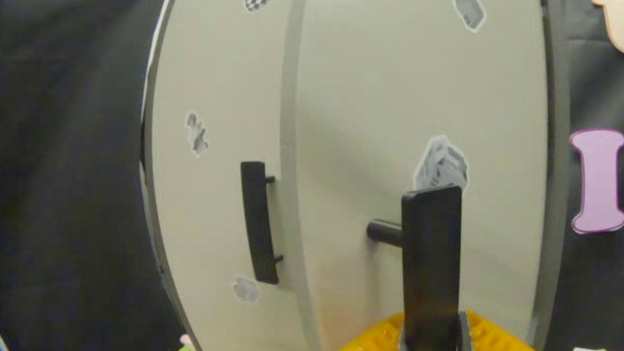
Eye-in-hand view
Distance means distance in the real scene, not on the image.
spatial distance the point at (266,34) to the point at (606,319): 119 centimetres
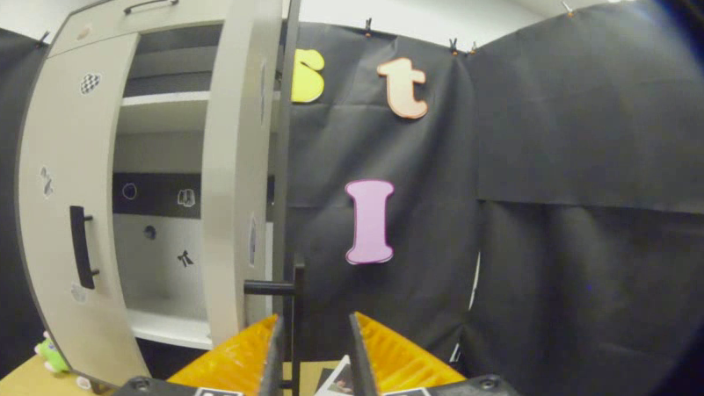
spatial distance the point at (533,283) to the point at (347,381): 68 centimetres
